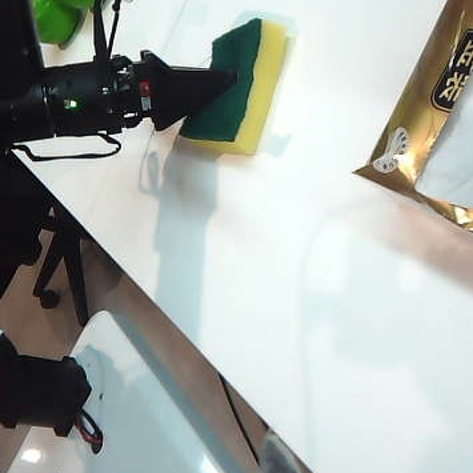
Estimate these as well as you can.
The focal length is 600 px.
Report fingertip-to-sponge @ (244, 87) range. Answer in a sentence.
Distance is 40.7cm.
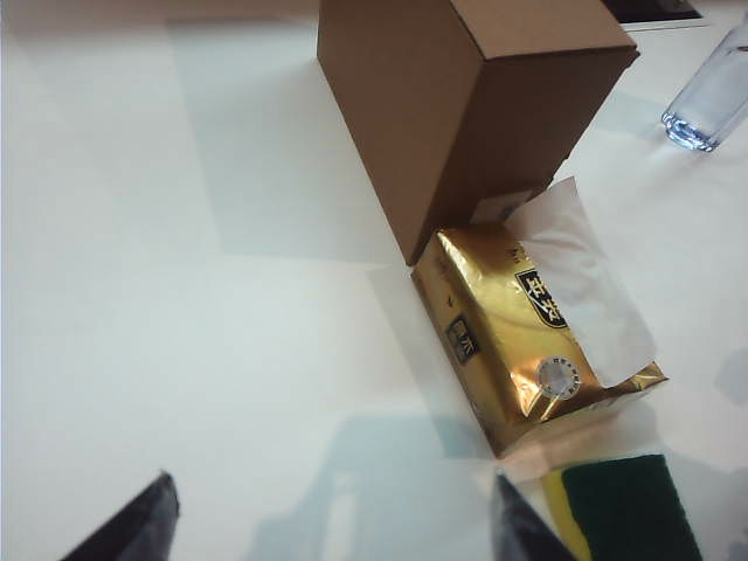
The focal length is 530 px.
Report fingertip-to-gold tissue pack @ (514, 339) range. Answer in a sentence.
Distance is 22.3cm.
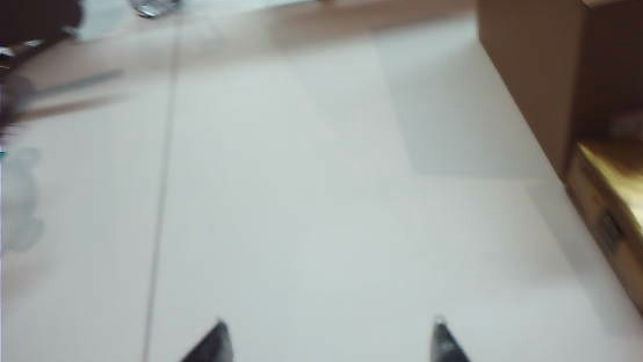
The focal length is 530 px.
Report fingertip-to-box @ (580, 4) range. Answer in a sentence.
Distance is 31.9cm.
